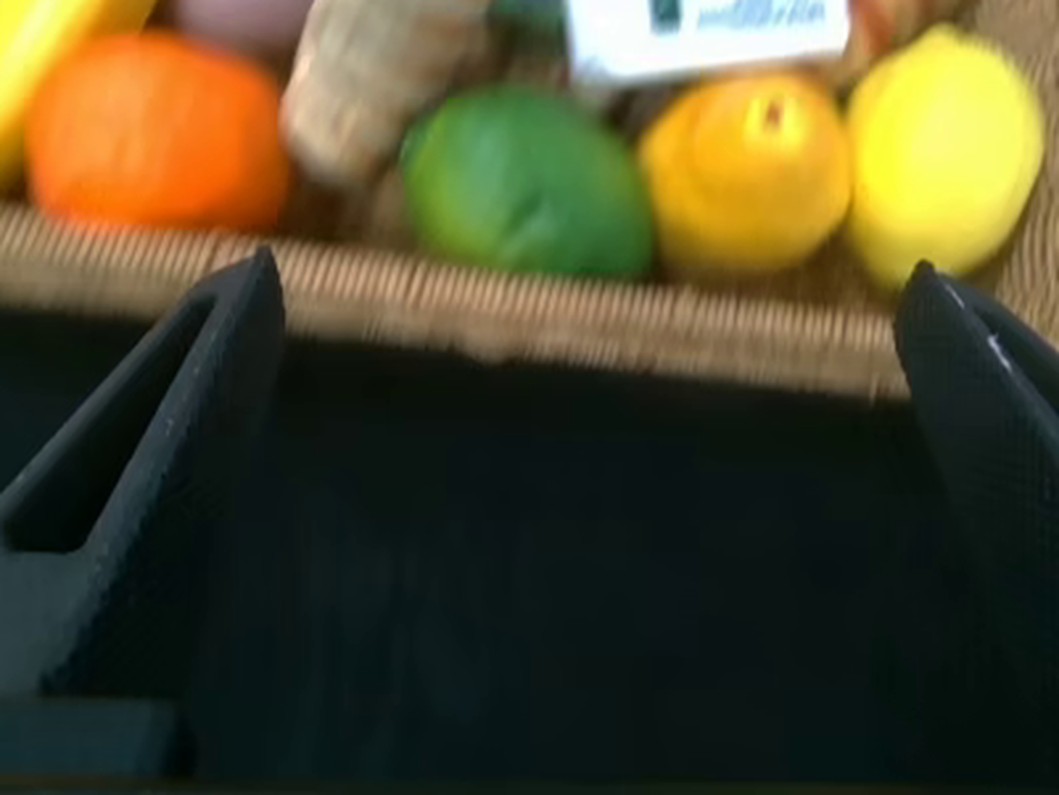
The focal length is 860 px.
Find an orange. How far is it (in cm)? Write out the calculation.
Pixel: (157, 151)
Endpoints: (27, 123), (278, 135)
Size in the image = √((278 - 27)² + (135 - 123)²) = 251 px
True size ≈ 6.9 cm
Distance from the camera = focal length · true size / size in the image = 860 · 6.9 / 251 = 23.6 cm
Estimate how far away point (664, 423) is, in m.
0.31
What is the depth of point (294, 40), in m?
0.29
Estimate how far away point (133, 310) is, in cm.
29.1
